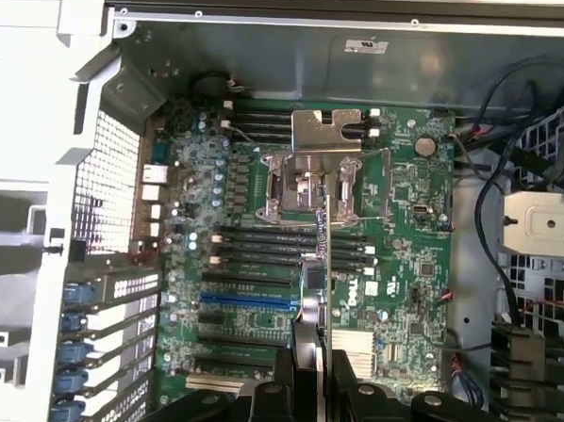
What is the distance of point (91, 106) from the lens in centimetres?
25.3

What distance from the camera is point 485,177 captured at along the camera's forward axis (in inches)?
14.22

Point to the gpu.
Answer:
(321, 269)

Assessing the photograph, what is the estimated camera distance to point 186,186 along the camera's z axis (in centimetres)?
38.2

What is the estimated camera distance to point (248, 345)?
1.178ft

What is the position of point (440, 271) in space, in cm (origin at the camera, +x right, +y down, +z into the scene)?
(15.3, 5.9, 35.5)

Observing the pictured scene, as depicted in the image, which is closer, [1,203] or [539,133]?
[539,133]

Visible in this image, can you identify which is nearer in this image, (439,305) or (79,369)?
(79,369)

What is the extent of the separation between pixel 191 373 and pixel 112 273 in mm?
144

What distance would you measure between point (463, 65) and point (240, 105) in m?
0.21

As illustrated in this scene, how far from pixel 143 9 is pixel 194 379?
0.31 metres

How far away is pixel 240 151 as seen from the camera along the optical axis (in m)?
0.38

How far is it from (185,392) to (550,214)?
1.173ft

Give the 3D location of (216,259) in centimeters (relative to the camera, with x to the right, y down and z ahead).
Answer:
(-6.3, 4.7, 35.6)

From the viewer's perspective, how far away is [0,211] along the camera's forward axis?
0.38 meters

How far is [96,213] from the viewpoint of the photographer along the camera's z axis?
275 mm

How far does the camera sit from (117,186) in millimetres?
314

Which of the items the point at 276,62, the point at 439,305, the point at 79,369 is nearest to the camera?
the point at 79,369
